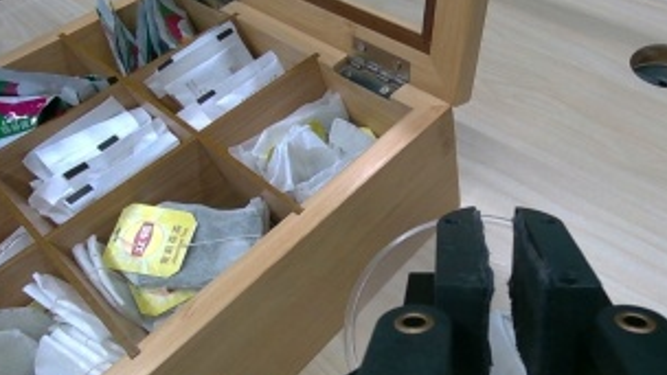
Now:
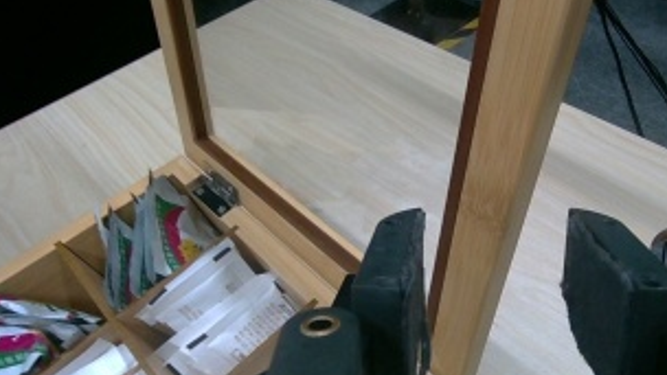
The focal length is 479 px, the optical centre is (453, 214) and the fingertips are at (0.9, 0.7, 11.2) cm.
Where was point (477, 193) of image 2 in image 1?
out of view
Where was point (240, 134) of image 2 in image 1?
out of view
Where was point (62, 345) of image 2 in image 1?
[75, 104]
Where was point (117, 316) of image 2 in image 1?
[127, 79]
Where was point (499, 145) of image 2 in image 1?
out of view
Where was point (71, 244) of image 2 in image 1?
[74, 35]
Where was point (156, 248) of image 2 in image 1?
[161, 26]
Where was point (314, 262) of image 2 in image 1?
[314, 24]
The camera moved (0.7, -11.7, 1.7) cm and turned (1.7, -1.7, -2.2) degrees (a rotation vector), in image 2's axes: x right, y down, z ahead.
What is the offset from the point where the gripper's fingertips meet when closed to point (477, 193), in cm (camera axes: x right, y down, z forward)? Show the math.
Same point in image 1: out of view, so can't triangulate
Estimated depth ≈ 14.4 cm
Right of the camera = (x - centre x) · depth / focal length = (477 - 453) · 14.4 / 479 = 0.7 cm
Down from the camera = (y - centre y) · depth / focal length = (193 - 214) · 14.4 / 479 = -0.6 cm
From the fingertips = (right, down, depth) - fingertips = (0.7, -0.6, 14.4) - (0.9, 0.7, 11.2) = (-0.2, -1.3, 3.2) cm
Would the fingertips close on that exact spot? no
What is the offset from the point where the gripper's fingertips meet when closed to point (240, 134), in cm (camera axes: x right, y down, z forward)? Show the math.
Same point in image 1: out of view, so can't triangulate
Estimated depth ≈ 25.5 cm
Right of the camera = (x - centre x) · depth / focal length = (240 - 453) · 25.5 / 479 = -11.3 cm
Down from the camera = (y - centre y) · depth / focal length = (134 - 214) · 25.5 / 479 = -4.3 cm
From the fingertips = (right, down, depth) - fingertips = (-11.3, -4.3, 25.5) - (0.9, 0.7, 11.2) = (-12.2, -5.0, 14.3) cm
Would the fingertips close on that exact spot? no
